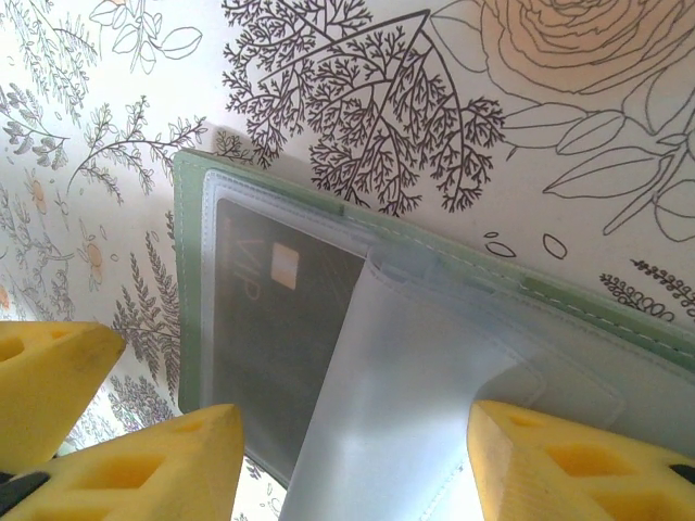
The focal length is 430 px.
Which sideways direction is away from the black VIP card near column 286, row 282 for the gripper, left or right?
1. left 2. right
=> 2
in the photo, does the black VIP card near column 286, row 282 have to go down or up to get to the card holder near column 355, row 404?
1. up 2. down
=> 2
